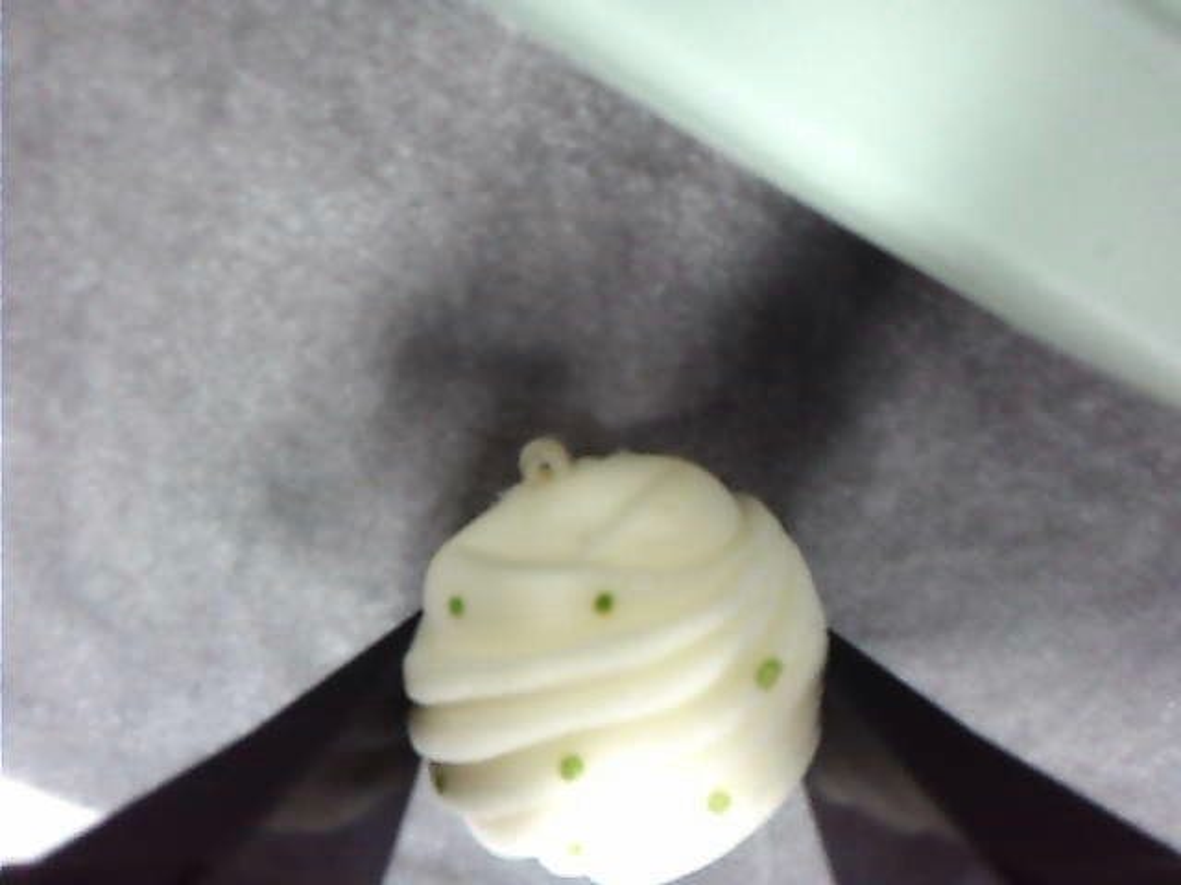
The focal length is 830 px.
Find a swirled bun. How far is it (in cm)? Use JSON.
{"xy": [619, 666], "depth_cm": 9.1}
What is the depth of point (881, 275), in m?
0.104
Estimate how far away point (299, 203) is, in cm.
10.2
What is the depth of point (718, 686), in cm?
9.2
